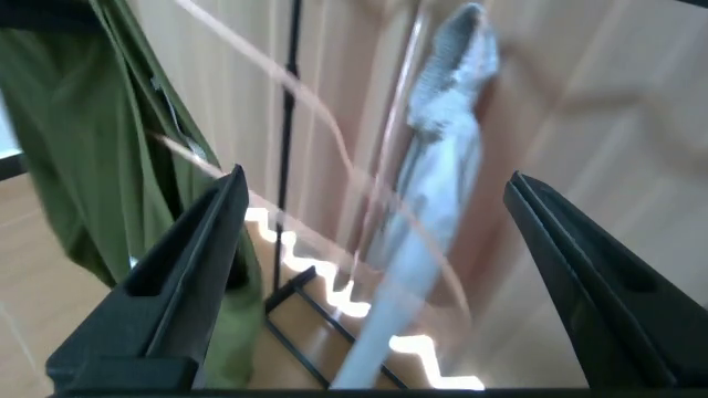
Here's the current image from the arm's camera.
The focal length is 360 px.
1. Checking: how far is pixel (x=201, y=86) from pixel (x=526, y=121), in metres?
0.876 m
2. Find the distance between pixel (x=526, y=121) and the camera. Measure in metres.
0.551 m
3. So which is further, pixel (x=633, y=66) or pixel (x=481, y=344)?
Pixel (x=481, y=344)
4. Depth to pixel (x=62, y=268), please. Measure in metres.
1.200 m
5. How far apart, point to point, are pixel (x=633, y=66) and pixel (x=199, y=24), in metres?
0.894 m
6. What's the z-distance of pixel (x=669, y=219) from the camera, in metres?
0.509 m
